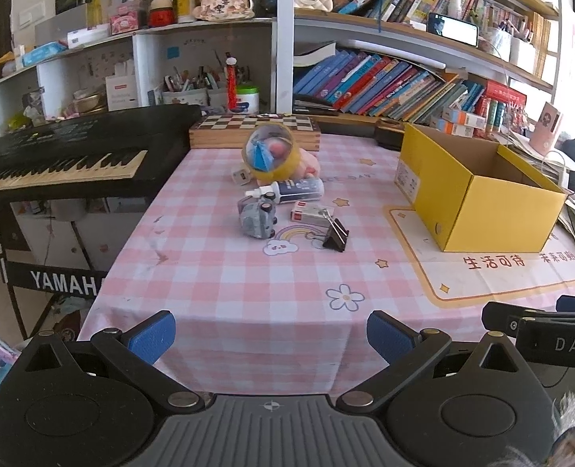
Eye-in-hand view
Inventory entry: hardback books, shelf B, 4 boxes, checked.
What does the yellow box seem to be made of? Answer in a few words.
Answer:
Probably cardboard
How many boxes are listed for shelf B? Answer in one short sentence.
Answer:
The entry lists 4 boxes for shelf B.
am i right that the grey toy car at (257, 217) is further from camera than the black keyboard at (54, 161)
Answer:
nope
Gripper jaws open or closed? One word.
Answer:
Open
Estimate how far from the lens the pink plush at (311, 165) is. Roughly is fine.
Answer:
463 mm
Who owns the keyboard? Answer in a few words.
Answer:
Can't tell from the photo
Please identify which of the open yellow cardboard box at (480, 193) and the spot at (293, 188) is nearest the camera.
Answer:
the open yellow cardboard box
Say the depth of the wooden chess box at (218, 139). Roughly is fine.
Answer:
608 mm
